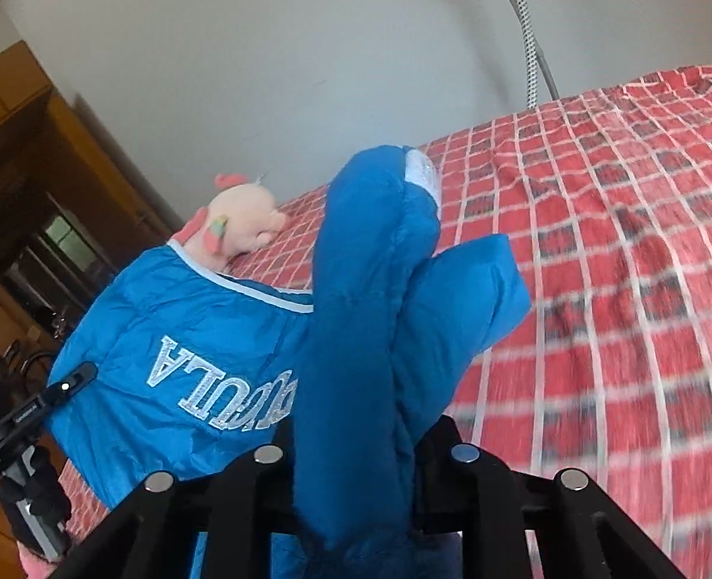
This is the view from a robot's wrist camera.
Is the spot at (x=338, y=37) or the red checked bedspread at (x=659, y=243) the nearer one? The red checked bedspread at (x=659, y=243).
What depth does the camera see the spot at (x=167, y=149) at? 1558 mm.
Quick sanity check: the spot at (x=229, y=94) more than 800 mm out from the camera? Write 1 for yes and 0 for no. 1
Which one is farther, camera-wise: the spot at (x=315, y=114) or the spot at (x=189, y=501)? The spot at (x=315, y=114).
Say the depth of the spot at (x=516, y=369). 275 mm.
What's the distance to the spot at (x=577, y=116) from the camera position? 482 mm.
